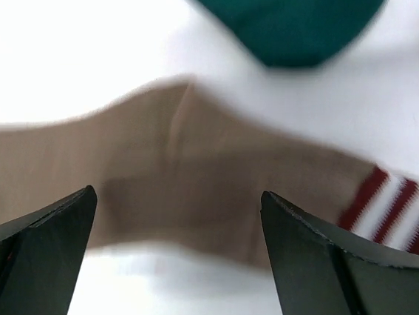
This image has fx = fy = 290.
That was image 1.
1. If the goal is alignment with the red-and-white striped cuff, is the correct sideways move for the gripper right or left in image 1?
Right.
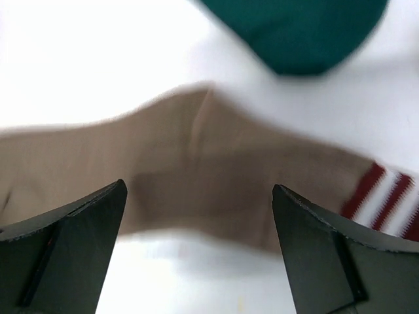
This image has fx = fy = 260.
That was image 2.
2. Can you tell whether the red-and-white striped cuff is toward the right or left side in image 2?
Right.
